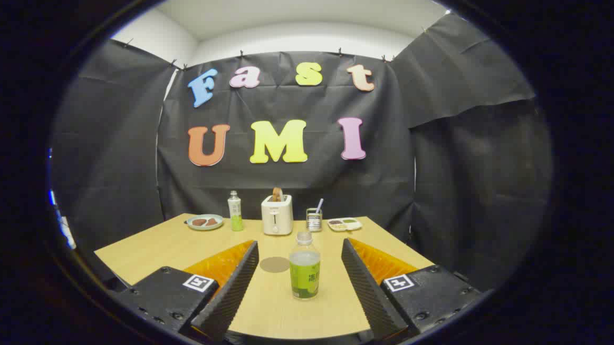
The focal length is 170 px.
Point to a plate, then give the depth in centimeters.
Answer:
[204,222], 70.0 centimeters

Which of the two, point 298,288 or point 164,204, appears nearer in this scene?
point 298,288

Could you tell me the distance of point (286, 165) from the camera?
3.191ft

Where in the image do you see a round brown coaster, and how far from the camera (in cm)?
[275, 265], 42.5 cm

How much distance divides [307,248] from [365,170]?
823 millimetres

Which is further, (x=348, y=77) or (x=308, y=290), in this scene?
(x=348, y=77)

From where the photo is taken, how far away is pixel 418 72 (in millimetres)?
735

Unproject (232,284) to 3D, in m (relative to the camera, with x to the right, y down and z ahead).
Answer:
(-0.044, 0.077, 0.072)

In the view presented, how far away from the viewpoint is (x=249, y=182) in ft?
3.119

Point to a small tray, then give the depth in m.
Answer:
(344, 224), 0.731 m

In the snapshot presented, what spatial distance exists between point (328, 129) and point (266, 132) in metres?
0.377

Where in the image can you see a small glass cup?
(314, 219)

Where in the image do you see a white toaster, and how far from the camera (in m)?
(277, 216), 0.660 m

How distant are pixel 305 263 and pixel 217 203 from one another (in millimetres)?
862

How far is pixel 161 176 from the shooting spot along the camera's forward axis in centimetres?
88.0

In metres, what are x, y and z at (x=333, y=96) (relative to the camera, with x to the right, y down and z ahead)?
(0.178, -0.573, 1.008)

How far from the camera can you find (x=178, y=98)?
93.1cm

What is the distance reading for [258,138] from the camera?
0.968m

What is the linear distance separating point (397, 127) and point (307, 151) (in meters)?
0.635

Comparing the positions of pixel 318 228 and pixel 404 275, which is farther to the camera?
pixel 318 228

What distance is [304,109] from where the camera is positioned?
1.000 m

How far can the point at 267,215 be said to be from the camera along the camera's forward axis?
66.0cm

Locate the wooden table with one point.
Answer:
(155, 245)
